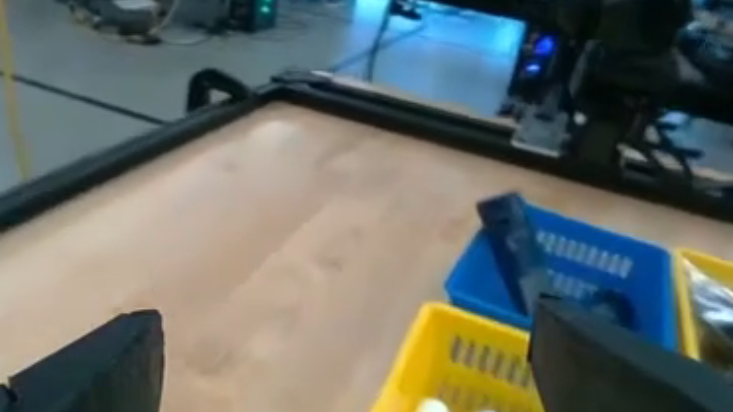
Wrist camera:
The image puts point (365, 269) at a depth of 46.0cm.
The image puts point (60, 138) at a depth of 254.4cm.
The image puts point (211, 202) at a depth of 50.7cm.
The image puts point (686, 192) at a depth of 67.7cm.
The image puts point (121, 87) at a depth of 325.0cm.
